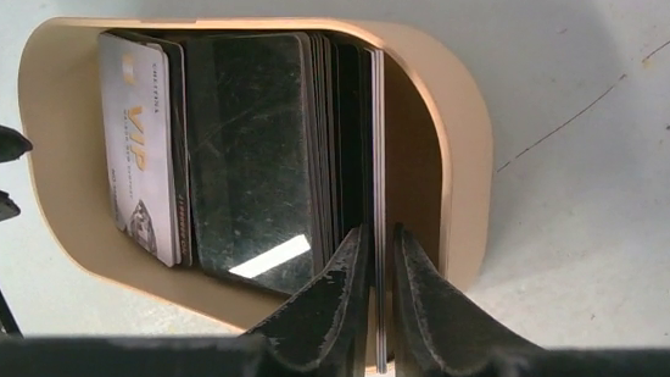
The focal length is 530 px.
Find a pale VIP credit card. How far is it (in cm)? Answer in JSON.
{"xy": [132, 62], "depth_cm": 19.7}
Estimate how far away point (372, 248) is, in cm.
13.2
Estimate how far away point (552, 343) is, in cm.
16.9
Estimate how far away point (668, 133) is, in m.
0.14
